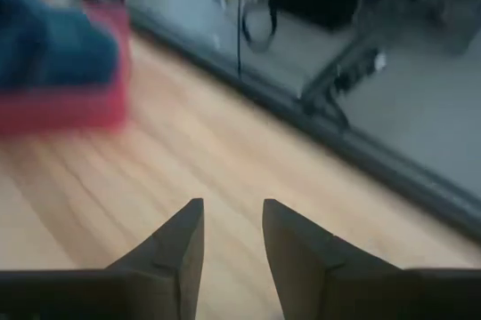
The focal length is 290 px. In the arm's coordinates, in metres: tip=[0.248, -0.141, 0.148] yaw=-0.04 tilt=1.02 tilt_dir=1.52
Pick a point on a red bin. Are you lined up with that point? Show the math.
Red bin: at (24, 98)
Where the gripper would land if lowered vertically: (218, 304)
Error right in the picture: about -0.198 m
Error up in the picture: about 0.175 m
Picture right, in the arm's axes = (cos(yaw), sin(yaw)) = (cos(-0.04), sin(-0.04)) = (0.999, -0.040)
Picture up, in the arm's axes = (-sin(yaw), cos(yaw)) = (0.040, 0.999)
Move = error right * picture right + error up * picture up = -0.198 * (0.999, -0.040) + 0.175 * (0.040, 0.999) = (-0.191, 0.183) m
Target = tip + move = (0.248, -0.141) + (-0.191, 0.183) = (0.057, 0.042) m
Length of the move = sqrt((-0.191)^2 + 0.183^2) = 0.265 m
Lined up (within 0.02 m)? 0.265 >= 0.02, so no
